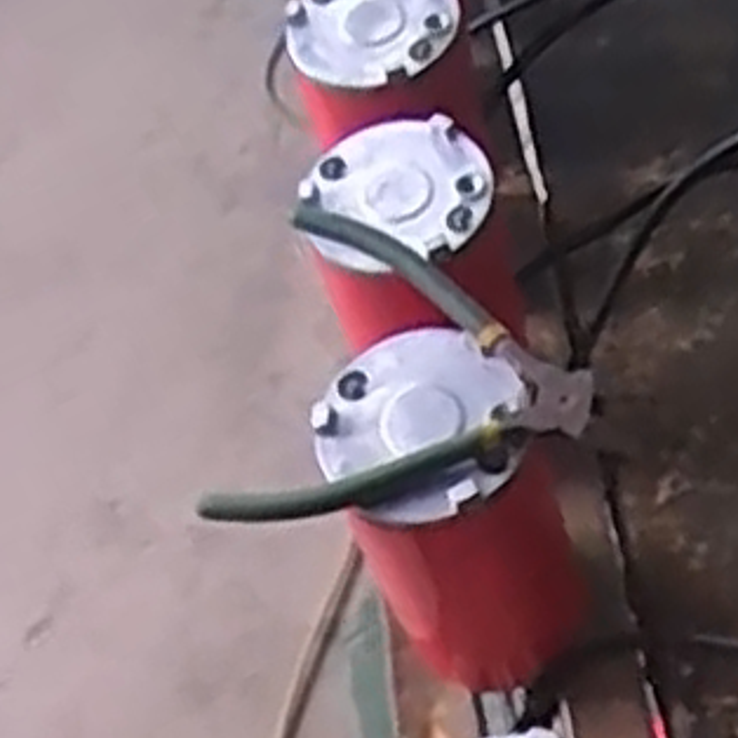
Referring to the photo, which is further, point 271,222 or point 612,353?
point 271,222

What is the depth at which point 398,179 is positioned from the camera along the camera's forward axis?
22.71 inches

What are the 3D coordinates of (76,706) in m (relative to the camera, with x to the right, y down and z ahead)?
(-0.300, 0.344, 1.571)

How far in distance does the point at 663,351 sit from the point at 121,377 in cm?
119.7

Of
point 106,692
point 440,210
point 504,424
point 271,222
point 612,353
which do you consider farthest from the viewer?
point 271,222

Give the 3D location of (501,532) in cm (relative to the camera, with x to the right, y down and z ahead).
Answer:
(6.0, 7.3, 66.3)

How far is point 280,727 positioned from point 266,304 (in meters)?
0.524

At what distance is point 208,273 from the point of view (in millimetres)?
1834

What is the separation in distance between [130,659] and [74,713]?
0.077 m

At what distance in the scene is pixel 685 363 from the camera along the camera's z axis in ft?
2.334

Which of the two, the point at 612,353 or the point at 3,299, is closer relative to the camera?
the point at 612,353

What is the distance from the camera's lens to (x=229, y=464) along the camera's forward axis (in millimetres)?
1630

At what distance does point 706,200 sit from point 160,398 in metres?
1.105

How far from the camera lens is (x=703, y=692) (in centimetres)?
61.9

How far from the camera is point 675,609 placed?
64.1cm

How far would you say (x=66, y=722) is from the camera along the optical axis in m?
1.568

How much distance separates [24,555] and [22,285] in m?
0.373

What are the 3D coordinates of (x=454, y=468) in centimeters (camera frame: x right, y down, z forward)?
(2.9, 3.3, 49.6)

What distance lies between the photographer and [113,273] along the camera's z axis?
1868mm

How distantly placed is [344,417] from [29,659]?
3.813 ft

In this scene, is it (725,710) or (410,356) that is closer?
(410,356)

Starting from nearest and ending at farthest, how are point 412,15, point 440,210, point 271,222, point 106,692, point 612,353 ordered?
point 440,210 → point 412,15 → point 612,353 → point 106,692 → point 271,222

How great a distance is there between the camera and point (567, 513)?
0.652 metres
